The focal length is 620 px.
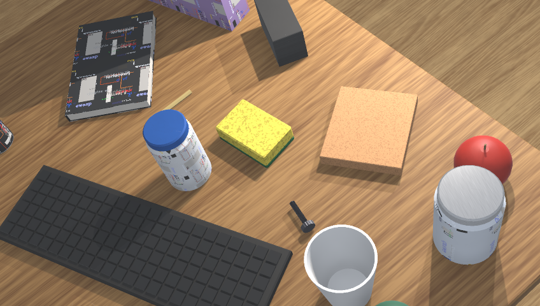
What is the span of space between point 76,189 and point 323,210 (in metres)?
0.377

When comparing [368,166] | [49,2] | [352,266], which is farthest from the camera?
[49,2]

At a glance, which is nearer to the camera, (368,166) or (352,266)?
(352,266)

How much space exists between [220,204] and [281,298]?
17.0cm

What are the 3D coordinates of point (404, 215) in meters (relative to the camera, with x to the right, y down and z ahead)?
(0.178, 0.082, 0.824)

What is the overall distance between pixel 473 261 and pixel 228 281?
306mm

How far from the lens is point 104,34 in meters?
1.114

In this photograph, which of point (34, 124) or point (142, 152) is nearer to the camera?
point (142, 152)

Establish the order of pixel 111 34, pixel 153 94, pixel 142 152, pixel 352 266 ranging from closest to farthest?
pixel 352 266, pixel 142 152, pixel 153 94, pixel 111 34

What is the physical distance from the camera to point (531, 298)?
152.5cm

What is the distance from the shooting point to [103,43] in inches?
43.33

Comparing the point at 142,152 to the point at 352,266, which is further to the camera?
the point at 142,152

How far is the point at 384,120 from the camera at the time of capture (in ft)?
2.917

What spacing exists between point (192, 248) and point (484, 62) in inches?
55.55

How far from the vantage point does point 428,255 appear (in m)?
0.786

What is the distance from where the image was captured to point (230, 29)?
1.076 meters

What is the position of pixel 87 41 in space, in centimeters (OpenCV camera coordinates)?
(-32.6, -20.0, 111.3)

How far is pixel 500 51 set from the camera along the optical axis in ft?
6.413

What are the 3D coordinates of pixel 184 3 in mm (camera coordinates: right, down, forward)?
(-150, -263, 1097)

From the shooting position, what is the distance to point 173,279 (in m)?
0.821

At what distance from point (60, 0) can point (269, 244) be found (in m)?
2.059

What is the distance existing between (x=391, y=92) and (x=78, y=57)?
553 mm

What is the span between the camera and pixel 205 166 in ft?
2.934
